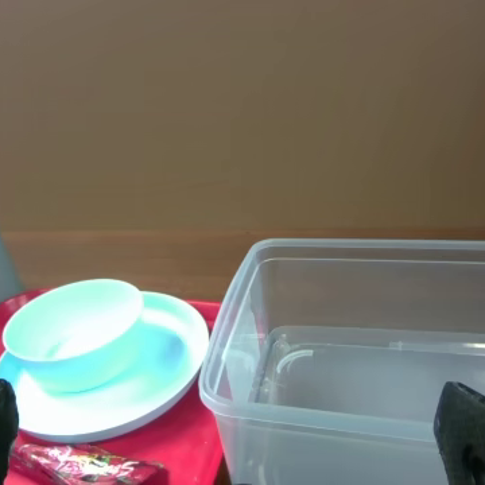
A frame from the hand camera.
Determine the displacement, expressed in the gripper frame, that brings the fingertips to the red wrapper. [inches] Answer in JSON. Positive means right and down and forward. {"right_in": -3.8, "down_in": 7.0, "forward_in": 4.9}
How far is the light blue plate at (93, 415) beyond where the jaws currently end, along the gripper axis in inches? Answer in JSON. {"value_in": 6.5}
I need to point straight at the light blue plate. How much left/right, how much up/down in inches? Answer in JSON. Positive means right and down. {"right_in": -3.9, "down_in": 7.0}
